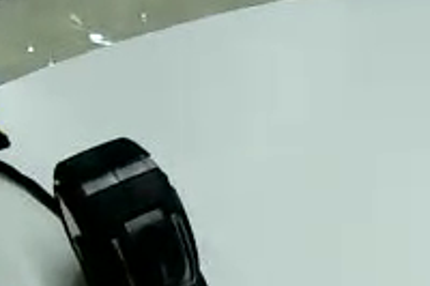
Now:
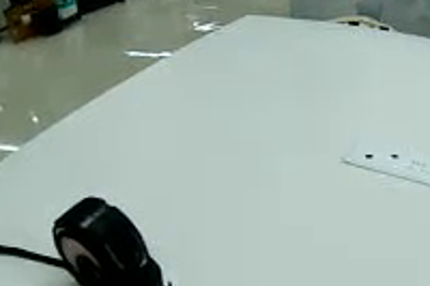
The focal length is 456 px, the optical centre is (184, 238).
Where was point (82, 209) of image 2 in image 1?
[104, 158]
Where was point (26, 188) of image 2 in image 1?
[88, 98]
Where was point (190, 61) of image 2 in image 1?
[355, 5]
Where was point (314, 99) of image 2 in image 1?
out of view
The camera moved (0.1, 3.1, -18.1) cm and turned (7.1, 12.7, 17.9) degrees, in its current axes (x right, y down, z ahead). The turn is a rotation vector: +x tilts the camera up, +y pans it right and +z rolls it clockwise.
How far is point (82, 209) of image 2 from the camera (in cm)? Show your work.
Same point in image 1: (104, 158)
Lens distortion: small
Corrected for the turn = (104, 158) rotated by (-7.1, -12.7, -17.9) degrees = (-17, 257)
Parallax in x = -17 − 82 = -99 px
Pixels from centre = -17 − 184 = -201 px
Depth = (focal length × move right − pixels from centre × move ahead) / parallax = (456 × 0.1 − (-201) × (-18.1)) / (-99) = (45.6 − 3638.1) / (-99) = -3592.5 / (-99) = 36.3 cm
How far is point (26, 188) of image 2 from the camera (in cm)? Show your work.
Same point in image 1: (88, 98)
Lens distortion: too large to triangulate
Depth by eye ≈ 56.1 cm
